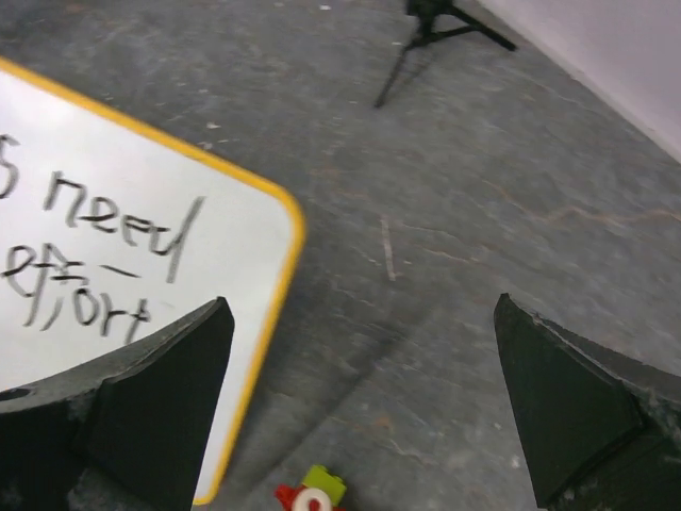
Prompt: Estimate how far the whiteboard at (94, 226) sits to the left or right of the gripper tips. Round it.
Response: 0.18 meters to the left

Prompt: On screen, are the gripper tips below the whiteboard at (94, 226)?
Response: yes

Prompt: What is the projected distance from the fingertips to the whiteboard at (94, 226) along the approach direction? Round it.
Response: 0.12 meters

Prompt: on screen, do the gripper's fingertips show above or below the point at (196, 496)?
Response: above

